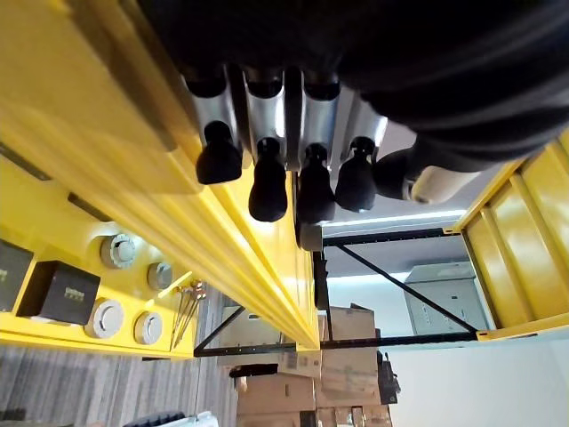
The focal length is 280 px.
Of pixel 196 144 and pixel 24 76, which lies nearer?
pixel 24 76

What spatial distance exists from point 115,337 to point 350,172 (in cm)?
77.6

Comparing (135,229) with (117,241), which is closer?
(135,229)

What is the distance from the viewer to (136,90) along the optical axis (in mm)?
93

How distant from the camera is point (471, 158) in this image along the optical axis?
0.231 feet

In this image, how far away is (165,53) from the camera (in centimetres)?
9.1

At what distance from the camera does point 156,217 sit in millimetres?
146

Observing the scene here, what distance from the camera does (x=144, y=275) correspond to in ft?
2.606

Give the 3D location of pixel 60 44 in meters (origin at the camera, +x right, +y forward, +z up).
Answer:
(-0.065, 0.077, 0.052)

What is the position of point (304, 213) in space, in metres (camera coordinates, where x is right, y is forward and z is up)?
(0.005, 0.108, 0.006)

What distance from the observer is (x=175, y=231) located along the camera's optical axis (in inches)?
6.22

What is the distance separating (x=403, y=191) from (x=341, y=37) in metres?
0.062

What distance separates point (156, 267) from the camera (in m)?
0.830

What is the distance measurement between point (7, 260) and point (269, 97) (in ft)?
1.898

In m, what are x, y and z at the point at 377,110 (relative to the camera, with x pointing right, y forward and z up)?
(0.019, 0.063, 0.027)

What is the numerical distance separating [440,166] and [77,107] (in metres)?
0.116

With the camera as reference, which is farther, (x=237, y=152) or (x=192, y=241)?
(x=192, y=241)

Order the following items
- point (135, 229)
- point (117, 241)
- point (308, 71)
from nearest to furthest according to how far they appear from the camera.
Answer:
point (308, 71) → point (135, 229) → point (117, 241)

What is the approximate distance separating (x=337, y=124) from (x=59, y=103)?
9.6cm

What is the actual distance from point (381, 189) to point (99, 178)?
116 mm

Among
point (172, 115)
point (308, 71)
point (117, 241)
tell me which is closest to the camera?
point (308, 71)

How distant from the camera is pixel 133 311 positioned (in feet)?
2.438

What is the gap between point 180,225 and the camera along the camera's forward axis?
0.155m
